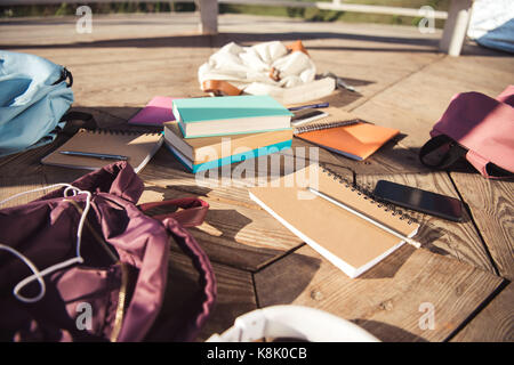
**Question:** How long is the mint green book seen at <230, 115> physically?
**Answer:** ~0.173 m

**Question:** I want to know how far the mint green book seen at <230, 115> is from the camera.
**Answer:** ~0.650 m

